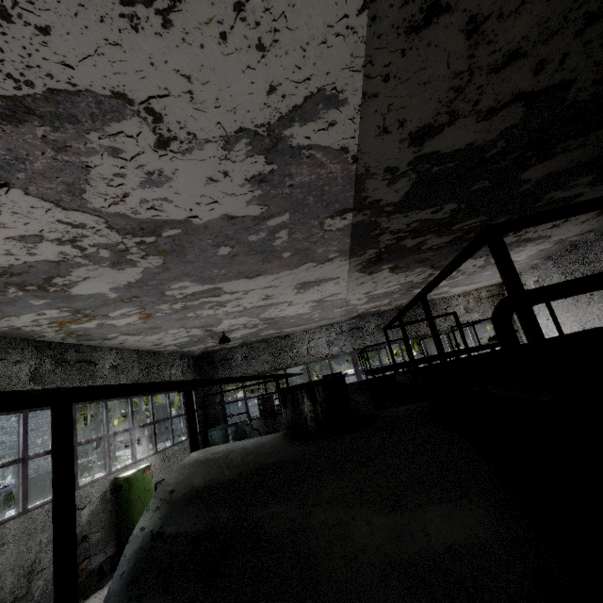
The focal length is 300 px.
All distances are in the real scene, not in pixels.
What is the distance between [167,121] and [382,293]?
11.0 meters

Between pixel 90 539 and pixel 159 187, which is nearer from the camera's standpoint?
pixel 159 187

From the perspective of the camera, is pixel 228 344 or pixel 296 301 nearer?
pixel 296 301

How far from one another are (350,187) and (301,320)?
33.9 ft

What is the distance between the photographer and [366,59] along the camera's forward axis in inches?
110

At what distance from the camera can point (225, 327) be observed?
40.5 feet

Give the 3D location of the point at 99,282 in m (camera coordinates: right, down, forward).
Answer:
(-3.99, -0.38, 5.96)

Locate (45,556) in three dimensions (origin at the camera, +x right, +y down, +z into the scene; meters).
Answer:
(-6.28, 6.26, 7.41)

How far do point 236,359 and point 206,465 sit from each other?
15.7 meters

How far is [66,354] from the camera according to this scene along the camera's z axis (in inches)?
368

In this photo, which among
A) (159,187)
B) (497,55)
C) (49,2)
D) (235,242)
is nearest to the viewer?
(49,2)

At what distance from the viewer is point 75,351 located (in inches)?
382

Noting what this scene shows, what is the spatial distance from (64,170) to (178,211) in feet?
4.47

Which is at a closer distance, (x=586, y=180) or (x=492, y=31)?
(x=492, y=31)

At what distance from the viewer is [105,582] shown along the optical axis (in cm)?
852

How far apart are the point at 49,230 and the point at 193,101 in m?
2.92

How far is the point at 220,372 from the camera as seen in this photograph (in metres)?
17.9

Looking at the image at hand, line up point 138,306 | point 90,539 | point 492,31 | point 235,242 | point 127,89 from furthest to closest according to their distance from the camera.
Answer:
point 90,539 → point 138,306 → point 235,242 → point 492,31 → point 127,89

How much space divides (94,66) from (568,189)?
28.5 feet

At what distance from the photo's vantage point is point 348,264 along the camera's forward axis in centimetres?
820

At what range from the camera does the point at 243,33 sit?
2377mm

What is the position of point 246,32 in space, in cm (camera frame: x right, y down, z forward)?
(-43, -212, 238)

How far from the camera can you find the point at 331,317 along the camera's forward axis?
619 inches
